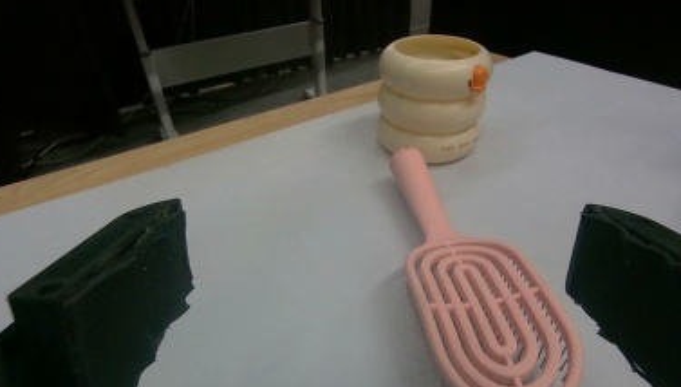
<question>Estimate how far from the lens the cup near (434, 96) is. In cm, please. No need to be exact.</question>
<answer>34 cm</answer>
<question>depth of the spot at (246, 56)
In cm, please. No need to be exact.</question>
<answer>175 cm</answer>
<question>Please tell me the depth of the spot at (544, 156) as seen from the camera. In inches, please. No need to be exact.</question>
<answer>15 in</answer>
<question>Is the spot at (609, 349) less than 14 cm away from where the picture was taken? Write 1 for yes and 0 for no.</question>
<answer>0</answer>
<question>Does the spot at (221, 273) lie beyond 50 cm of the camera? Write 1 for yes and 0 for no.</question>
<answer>0</answer>
